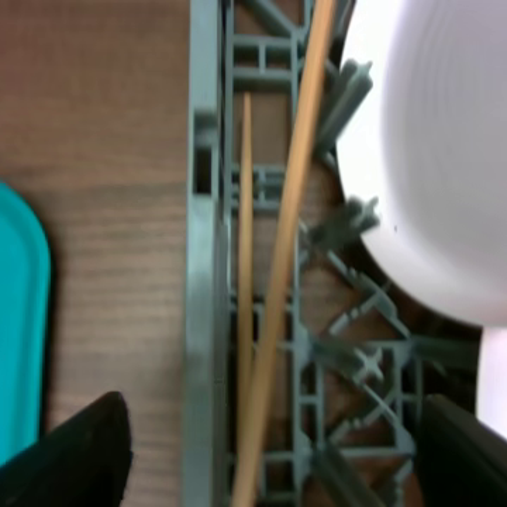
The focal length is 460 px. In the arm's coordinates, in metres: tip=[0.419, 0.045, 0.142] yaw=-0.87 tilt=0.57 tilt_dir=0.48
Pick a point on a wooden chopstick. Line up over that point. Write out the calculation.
Wooden chopstick: at (255, 416)
Spot straight below the gripper: (236, 358)
Error right in the image ≈ 0.009 m
Error up in the image ≈ -0.026 m
Image right, in the arm's axes = (cos(yaw), sin(yaw)) = (cos(-0.87), sin(-0.87)) = (0.645, -0.764)
Image up, in the arm's axes = (-sin(yaw), cos(yaw)) = (0.764, 0.645)
Move = error right * image right + error up * image up = 0.009 * (0.645, -0.764) + (-0.026) * (0.764, 0.645) = (-0.014, -0.024) m
New position = tip + move = (0.419, 0.045) + (-0.014, -0.024) = (0.405, 0.021) m
Distance to move = sqrt((-0.014)^2 + (-0.024)^2) = 0.028 m
Lined up already (within 0.02 m)? 0.028 >= 0.02, so no
